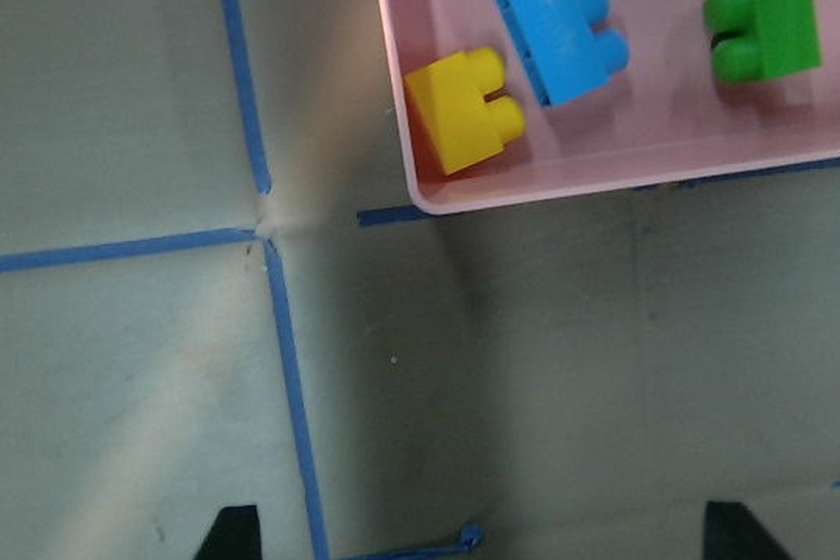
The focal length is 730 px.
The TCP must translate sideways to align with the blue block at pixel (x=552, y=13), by 5.6 centimeters to the right.
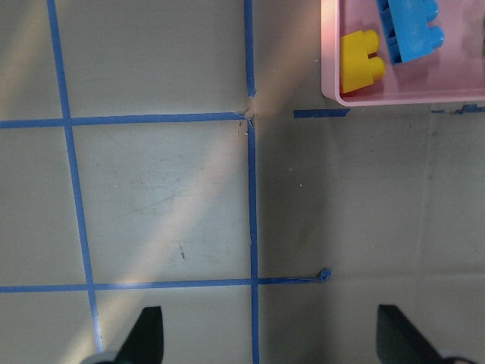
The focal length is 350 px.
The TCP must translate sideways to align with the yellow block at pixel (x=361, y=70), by 12.2 centimeters to the right.
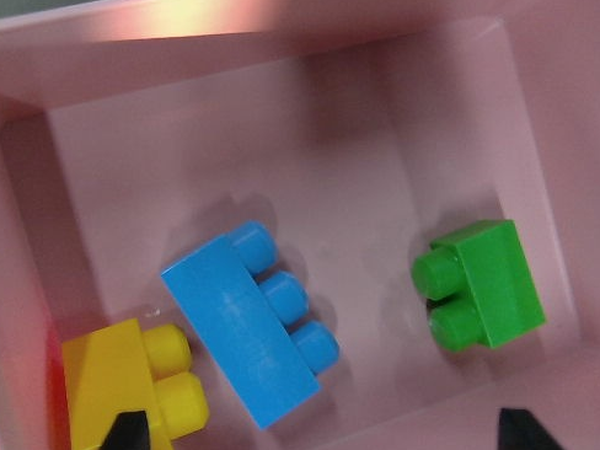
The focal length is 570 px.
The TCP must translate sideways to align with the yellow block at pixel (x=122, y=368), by 9.2 centimeters to the left.
